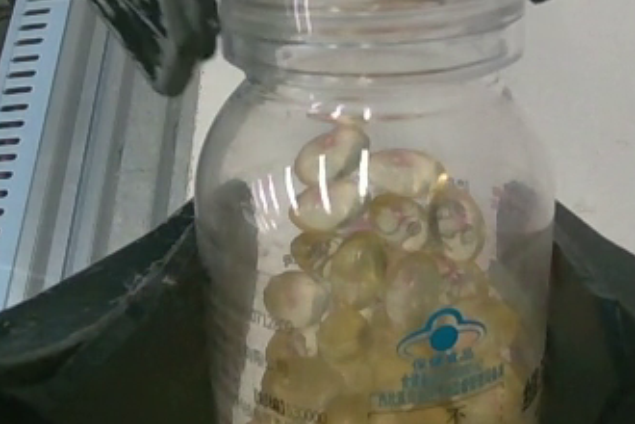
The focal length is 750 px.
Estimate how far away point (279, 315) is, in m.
0.09
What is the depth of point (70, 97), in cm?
43.0
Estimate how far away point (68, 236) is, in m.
0.39
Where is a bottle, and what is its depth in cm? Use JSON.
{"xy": [376, 187], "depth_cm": 8.8}
